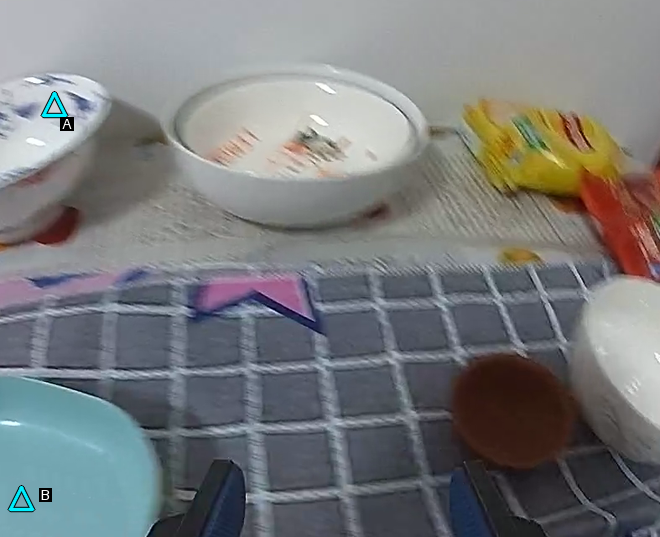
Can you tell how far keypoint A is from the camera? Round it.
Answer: Approx. 39 cm
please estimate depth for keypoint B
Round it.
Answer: Approx. 20 cm
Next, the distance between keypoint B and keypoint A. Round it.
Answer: Approx. 33 cm
